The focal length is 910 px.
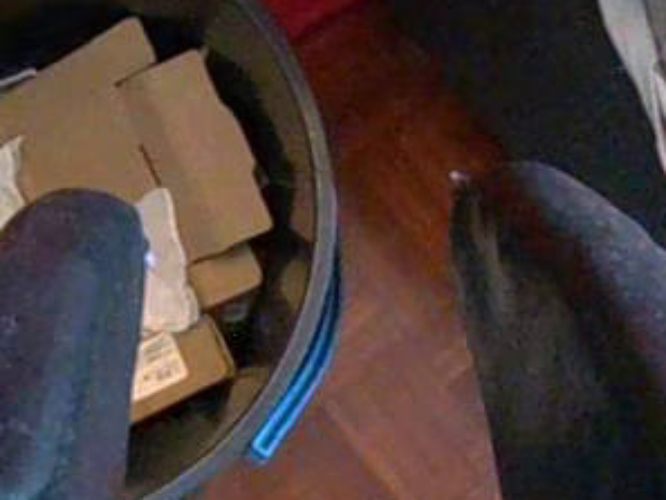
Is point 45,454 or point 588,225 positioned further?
point 588,225

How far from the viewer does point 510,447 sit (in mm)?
83

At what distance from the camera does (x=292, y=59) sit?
0.421m

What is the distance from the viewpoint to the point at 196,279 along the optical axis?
525mm

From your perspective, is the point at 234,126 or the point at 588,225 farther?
the point at 234,126

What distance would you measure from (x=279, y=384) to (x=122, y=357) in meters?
0.321

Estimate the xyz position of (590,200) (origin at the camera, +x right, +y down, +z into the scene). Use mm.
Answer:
(23, -4, 85)

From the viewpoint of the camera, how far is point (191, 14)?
46.3cm

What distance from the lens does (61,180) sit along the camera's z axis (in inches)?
21.39

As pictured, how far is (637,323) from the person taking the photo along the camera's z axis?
67mm

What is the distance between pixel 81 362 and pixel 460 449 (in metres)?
0.652

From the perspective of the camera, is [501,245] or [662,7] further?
[662,7]

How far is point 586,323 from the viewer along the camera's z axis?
0.070 m

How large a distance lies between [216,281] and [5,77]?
0.577 feet

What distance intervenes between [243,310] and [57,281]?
46.8 centimetres

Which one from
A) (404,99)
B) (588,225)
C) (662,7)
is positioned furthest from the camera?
(404,99)

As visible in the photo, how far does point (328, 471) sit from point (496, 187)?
0.612m

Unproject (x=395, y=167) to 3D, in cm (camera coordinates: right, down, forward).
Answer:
(4.7, -6.3, 71.7)

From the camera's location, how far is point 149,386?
51.7 cm

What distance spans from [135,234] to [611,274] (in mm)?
46

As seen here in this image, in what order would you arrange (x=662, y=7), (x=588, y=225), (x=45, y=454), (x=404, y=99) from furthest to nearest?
(x=404, y=99)
(x=662, y=7)
(x=588, y=225)
(x=45, y=454)

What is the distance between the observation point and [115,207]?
0.290 ft

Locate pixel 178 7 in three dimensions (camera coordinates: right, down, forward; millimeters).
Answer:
(-79, -121, 464)
